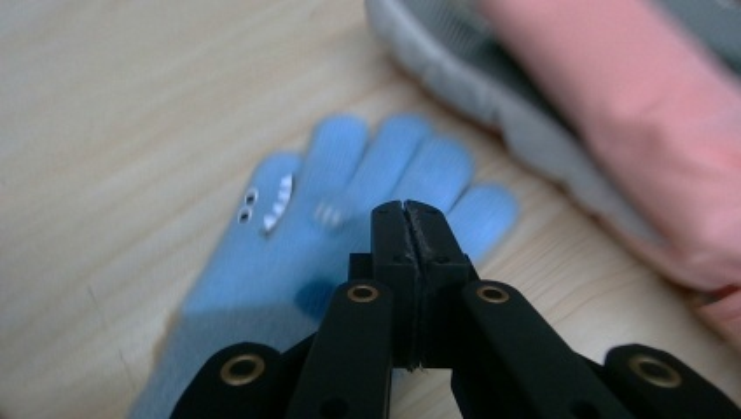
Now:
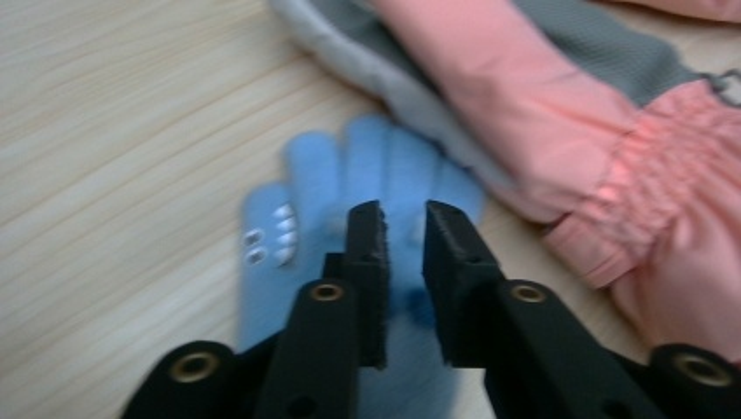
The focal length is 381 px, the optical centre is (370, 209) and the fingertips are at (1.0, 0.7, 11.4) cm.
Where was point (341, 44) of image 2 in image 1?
[454, 70]
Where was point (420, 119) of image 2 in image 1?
[545, 157]
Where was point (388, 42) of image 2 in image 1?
[511, 71]
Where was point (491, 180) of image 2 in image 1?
[629, 233]
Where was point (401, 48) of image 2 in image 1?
[527, 78]
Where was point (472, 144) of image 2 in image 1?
[610, 191]
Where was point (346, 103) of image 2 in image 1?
[449, 131]
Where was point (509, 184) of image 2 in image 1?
[656, 241]
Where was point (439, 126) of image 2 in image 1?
[569, 167]
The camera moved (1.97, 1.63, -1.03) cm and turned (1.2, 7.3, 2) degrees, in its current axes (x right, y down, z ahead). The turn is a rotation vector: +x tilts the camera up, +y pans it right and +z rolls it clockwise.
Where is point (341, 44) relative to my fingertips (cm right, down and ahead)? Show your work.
In image 1: (454, 70)
Lens distortion: small
Without the rotation = (454, 70) rotated by (-1.2, -7.3, -2) degrees = (399, 80)
Parallax in x = 399 − 341 = 58 px
Pixels from centre = 399 − 370 = 29 px
Depth = (focal length × move right − pixels from centre × move ahead) ÷ parallax = (381 × 1.97 − 29 × (-1.03)) ÷ 58 = (750.57 − (-29.87)) ÷ 58 = 780.44 ÷ 58 = 13.5 cm
Right of the camera = (x − centre x) × depth ÷ focal length = (341 − 370) × 13.5 ÷ 381 = -1.0 cm
Down from the camera = (y − centre y) × depth ÷ focal length = (44 − 209) × 13.5 ÷ 381 = -5.8 cm
From the fingertips = (right, down, depth) − fingertips = (-1.0, -5.8, 13.5) − (1.0, 0.7, 11.4) = (-2.0, -6.5, 2.1) cm
If I closed now, would that point be between the fingertips? no
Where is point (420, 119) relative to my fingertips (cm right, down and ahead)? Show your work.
In image 1: (545, 157)
Lens distortion: small
Without the rotation = (545, 157) rotated by (-1.2, -7.3, -2) degrees = (487, 162)
Parallax in x = 487 − 420 = 67 px
Pixels from centre = 487 − 370 = 117 px
Depth = (focal length × move right − pixels from centre × move ahead) ÷ parallax = (381 × 1.97 − 117 × (-1.03)) ÷ 67 = (750.57 − (-120.51)) ÷ 67 = 871.08 ÷ 67 = 13.0 cm
Right of the camera = (x − centre x) × depth ÷ focal length = (420 − 370) × 13.0 ÷ 381 = 1.7 cm
Down from the camera = (y − centre y) × depth ÷ focal length = (119 − 209) × 13.0 ÷ 381 = -3.1 cm
From the fingertips = (right, down, depth) − fingertips = (1.7, -3.1, 13.0) − (1.0, 0.7, 11.4) = (0.7, -3.8, 1.6) cm
If I closed now, would that point be between the fingertips? no
